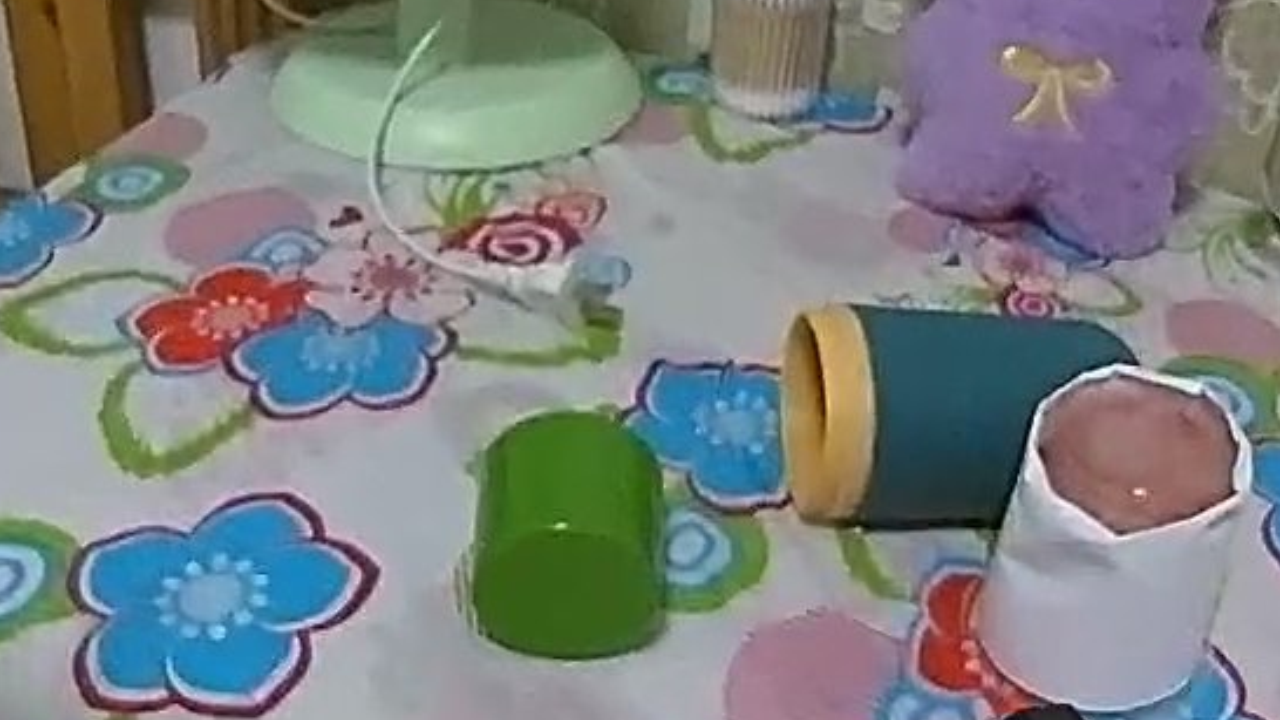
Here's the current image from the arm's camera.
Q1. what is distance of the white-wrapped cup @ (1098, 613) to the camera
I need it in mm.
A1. I'd say 340 mm.

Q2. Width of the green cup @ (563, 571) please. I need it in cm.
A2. Just about 4.8 cm.

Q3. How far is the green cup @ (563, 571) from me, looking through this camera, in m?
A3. The depth is 0.369 m.

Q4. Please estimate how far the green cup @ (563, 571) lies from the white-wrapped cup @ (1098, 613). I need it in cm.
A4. I'd say 14.1 cm.

